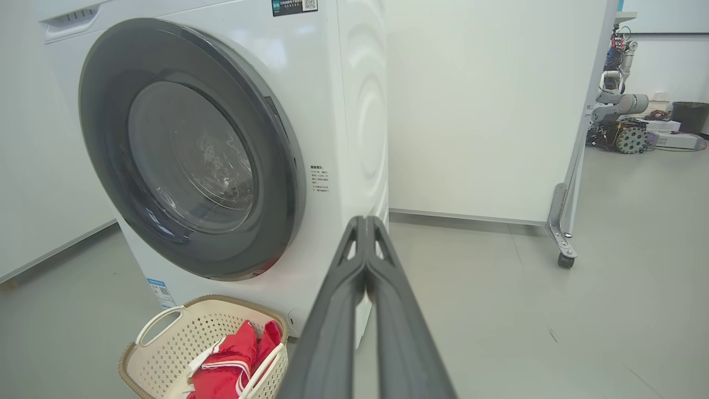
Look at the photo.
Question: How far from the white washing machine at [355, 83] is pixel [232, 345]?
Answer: 55.9 cm

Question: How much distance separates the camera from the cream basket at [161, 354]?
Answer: 57.7 cm

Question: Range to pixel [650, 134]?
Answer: 188.9 cm

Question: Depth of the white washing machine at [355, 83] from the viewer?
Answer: 44.1 cm

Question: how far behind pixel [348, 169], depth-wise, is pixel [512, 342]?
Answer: 17.6 cm

